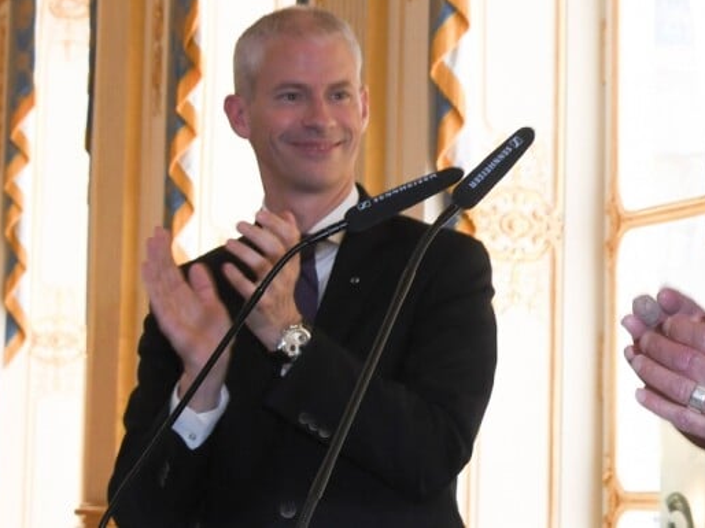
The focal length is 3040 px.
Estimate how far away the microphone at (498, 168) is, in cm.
359.6
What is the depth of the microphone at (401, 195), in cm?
371.0
